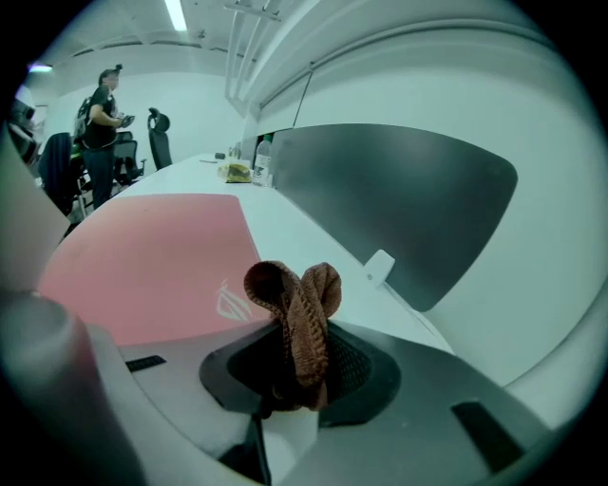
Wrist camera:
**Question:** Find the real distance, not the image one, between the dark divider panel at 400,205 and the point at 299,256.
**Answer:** 17.6cm

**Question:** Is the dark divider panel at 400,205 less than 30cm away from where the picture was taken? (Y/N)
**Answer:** Y

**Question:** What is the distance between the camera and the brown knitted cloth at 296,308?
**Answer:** Somewhere near 9.3cm.

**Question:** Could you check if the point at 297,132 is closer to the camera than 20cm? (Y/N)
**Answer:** N

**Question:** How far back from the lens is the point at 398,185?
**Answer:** 18.0cm, roughly.

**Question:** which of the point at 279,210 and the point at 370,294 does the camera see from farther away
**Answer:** The farther one is the point at 279,210.

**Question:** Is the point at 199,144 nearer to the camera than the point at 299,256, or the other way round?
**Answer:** I'd say the point at 299,256.

